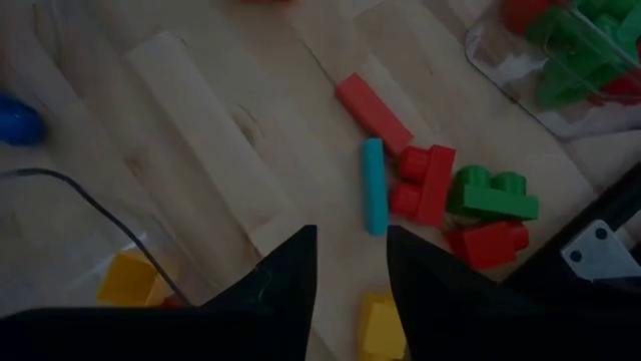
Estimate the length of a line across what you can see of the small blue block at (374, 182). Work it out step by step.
Actual span ≈ 7.7 cm
Edge pixels: (371, 138), (378, 234)
Span in pixels = sqrt((378 - 371)^2 + (234 - 138)^2) = 96 px
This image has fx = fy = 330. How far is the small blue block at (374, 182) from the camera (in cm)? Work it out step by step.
Depth = focal length * actual span / span in pixels = 330 * 7.7 / 96 = 26.5 cm
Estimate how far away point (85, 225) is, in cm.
26.0
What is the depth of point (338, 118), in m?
0.287
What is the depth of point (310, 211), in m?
0.276
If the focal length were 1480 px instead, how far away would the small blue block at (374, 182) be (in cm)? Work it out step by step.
Depth = focal length * actual span / span in pixels = 1480 * 7.7 / 96 = 118.7 cm
